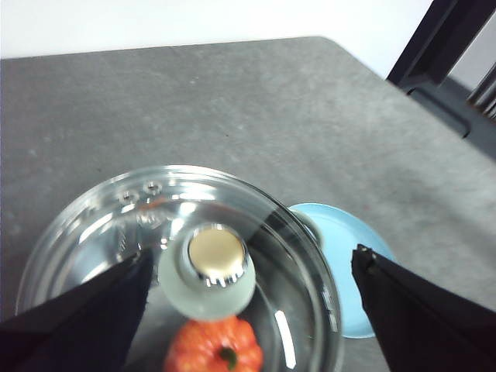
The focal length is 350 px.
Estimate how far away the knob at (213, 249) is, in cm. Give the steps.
True size ~ 4.2 cm
Edge pixels: (200, 232), (237, 279)
Apparent size = sqrt((237 - 200)**2 + (279 - 232)**2) = 60 px
Depth = focal length * true size / apparent size = 350 * 4.2 / 60 = 24.5 cm
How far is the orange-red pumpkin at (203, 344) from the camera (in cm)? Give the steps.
True size ~ 7.4 cm
Edge pixels: (171, 344), (258, 344)
Apparent size = 258 - 171 = 87 px
Depth = focal length * true size / apparent size = 350 * 7.4 / 87 = 29.8 cm
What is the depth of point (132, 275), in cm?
11.1
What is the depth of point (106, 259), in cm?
31.2
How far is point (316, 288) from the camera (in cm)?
31.8
